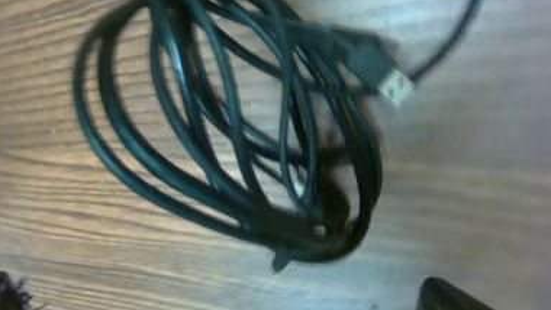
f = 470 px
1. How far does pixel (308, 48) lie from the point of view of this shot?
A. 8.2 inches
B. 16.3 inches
A
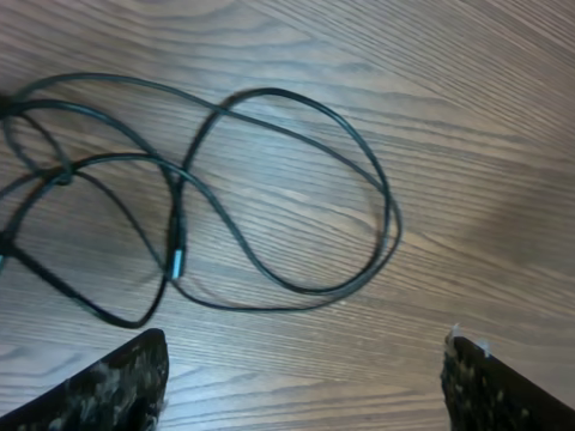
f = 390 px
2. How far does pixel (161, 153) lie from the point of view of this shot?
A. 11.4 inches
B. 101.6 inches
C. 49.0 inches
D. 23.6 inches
A
